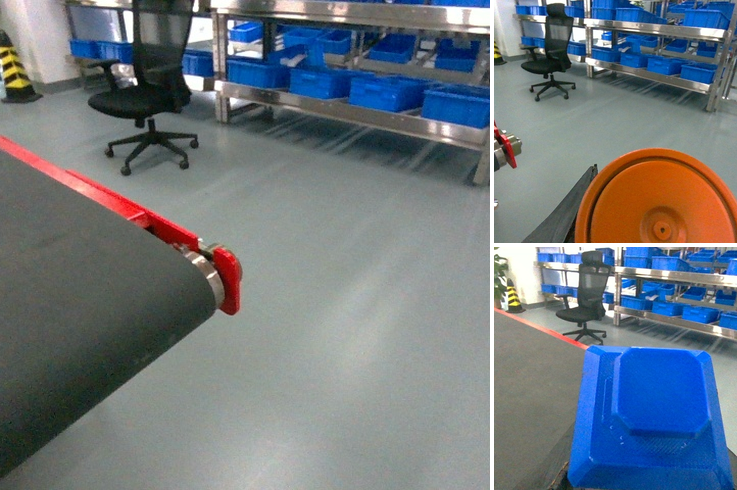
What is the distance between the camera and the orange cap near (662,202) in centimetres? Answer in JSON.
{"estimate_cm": 6.5}
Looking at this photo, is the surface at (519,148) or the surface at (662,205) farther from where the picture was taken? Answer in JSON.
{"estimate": "surface at (519,148)"}
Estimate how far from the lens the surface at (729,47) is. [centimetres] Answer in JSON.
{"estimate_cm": 212.2}
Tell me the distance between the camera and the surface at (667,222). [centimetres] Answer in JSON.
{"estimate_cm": 6.5}
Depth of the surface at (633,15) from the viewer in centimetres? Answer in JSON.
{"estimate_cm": 244.4}
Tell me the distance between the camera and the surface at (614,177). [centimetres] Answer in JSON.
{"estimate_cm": 6.6}
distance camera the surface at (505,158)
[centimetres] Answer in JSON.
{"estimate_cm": 52.5}
